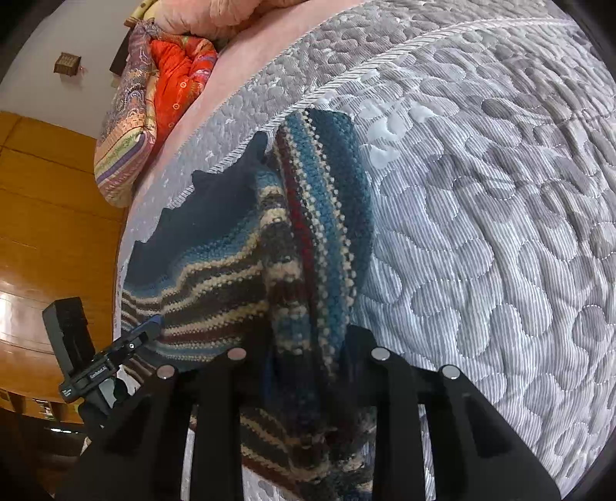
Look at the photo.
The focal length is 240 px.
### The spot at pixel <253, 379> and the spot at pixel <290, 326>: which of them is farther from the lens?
the spot at pixel <290, 326>

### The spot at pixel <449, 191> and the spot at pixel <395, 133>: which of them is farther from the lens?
the spot at pixel <395, 133>

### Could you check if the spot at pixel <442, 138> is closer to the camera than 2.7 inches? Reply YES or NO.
NO

